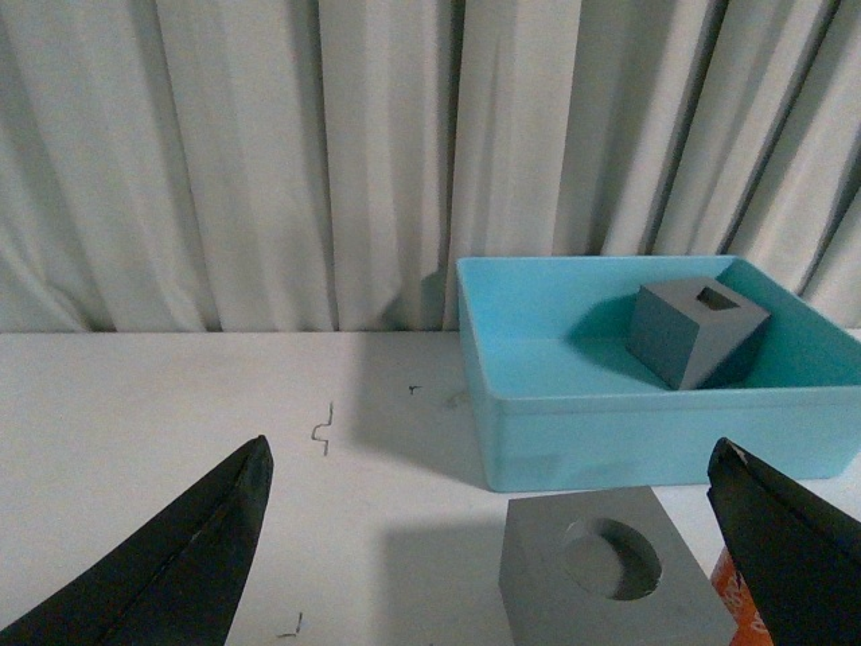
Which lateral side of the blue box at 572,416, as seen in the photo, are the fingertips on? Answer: left
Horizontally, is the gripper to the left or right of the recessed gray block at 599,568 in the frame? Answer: left
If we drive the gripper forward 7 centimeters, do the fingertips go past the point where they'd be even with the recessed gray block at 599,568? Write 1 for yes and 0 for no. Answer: 0
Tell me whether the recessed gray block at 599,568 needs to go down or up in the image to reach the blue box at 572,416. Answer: up
